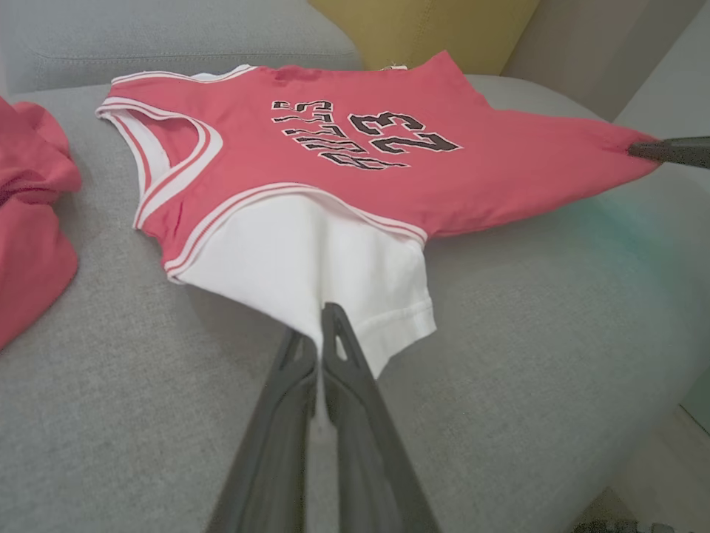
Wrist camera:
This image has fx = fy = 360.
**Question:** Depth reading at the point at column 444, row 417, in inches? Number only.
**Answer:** 8.1

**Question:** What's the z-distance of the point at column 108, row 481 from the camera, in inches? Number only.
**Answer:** 5.3

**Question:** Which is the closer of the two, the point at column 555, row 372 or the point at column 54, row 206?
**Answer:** point at column 54, row 206

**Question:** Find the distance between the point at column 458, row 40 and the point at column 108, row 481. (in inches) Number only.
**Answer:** 31.7

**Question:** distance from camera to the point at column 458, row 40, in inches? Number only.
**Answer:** 27.3

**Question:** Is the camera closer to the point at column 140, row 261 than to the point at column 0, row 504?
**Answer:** No

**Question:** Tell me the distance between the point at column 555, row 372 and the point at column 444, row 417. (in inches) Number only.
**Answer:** 3.8

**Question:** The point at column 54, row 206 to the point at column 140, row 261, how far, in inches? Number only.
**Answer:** 2.8

